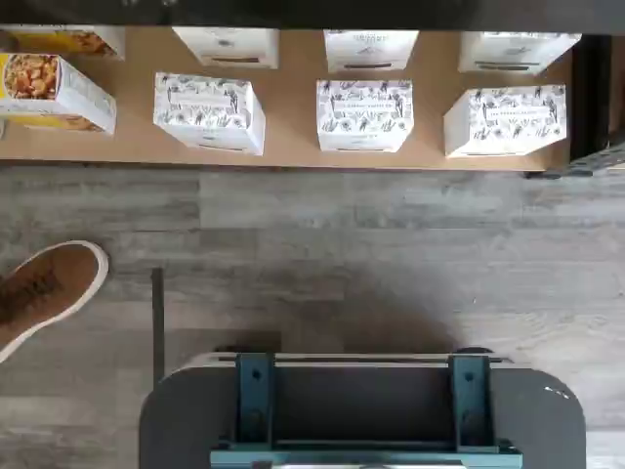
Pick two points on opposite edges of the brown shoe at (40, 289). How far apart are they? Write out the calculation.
True size ~ 11.4 cm
Edge pixels: (22, 263), (61, 320)
Apparent size = sqrt((61 - 22)**2 + (320 - 263)**2) = 69 px
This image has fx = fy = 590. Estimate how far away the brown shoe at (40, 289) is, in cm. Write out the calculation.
Distance = focal length * true size / apparent size = 590 * 11.4 / 69 = 97.5 cm
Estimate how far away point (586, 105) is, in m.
0.88
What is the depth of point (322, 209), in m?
1.01
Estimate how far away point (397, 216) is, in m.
1.00
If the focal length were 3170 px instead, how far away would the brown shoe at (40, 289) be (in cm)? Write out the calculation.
Distance = focal length * true size / apparent size = 3170 * 11.4 / 69 = 523.7 cm
